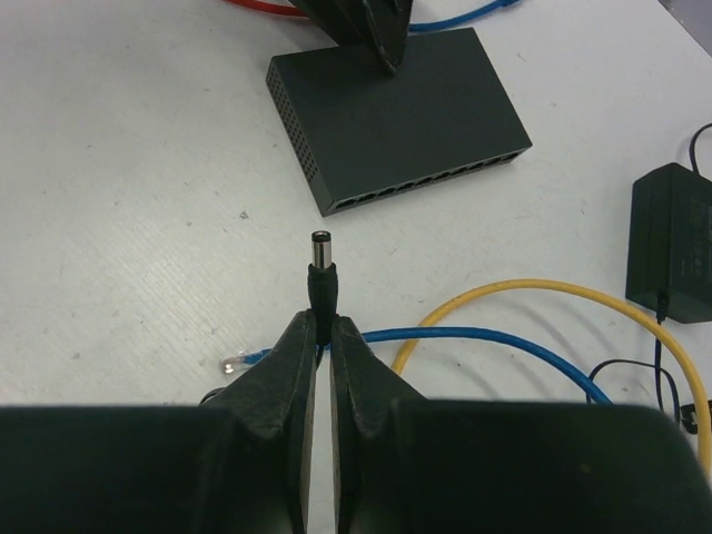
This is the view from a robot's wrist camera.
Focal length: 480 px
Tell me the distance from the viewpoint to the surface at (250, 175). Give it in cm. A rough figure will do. That's 29 centimetres.
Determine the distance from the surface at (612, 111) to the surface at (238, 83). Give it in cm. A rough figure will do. About 32 centimetres.
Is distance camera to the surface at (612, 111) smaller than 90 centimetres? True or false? true
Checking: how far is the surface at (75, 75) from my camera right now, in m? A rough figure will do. Somewhere near 0.27 metres.
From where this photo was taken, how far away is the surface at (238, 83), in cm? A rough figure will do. 30 centimetres from the camera.
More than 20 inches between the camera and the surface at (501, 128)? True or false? false
